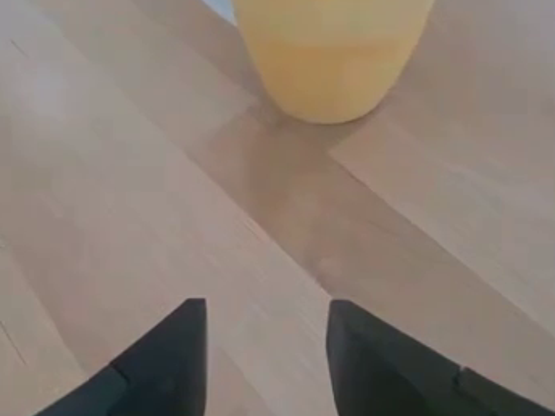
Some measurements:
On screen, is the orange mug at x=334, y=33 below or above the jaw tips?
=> In the shot, the orange mug at x=334, y=33 is above the jaw tips.
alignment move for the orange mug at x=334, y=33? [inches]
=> I'd say 1.2 in right and 2.5 in up.
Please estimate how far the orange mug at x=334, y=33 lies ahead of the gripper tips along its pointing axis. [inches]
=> That'd be 4.4 in.
